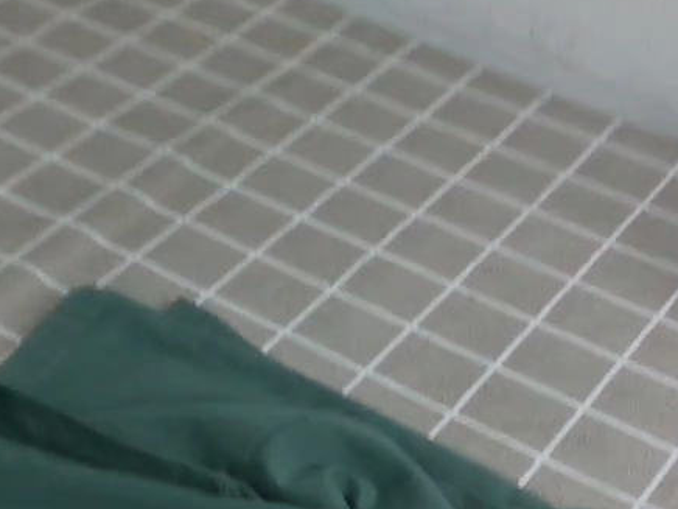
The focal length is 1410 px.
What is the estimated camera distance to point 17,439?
23.50 inches

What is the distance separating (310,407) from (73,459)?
112mm

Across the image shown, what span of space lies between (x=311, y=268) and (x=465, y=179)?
116 mm

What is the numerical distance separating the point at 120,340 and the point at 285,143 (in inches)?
7.61

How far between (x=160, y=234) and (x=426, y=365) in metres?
0.172

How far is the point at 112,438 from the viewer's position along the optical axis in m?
0.588

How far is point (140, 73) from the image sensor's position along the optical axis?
0.886 metres

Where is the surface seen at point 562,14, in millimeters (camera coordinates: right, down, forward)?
(131, -139, 843)

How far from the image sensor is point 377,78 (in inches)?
34.71

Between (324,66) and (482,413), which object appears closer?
(482,413)

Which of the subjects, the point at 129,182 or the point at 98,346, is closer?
the point at 98,346

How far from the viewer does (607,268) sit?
73.4 centimetres

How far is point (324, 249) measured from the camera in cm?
74.6

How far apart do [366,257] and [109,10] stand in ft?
1.012

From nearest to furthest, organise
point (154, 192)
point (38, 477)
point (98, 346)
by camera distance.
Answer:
point (38, 477) < point (98, 346) < point (154, 192)

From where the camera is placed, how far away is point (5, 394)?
23.77 inches

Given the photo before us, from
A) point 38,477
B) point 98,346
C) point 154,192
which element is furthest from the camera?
point 154,192

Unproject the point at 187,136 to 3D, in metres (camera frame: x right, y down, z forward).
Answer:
(-0.088, -0.068, 0.832)

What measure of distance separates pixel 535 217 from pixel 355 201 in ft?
0.324

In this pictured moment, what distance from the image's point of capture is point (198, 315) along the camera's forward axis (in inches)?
27.09

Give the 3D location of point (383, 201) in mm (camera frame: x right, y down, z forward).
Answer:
(24, -29, 779)

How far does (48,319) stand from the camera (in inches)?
26.82
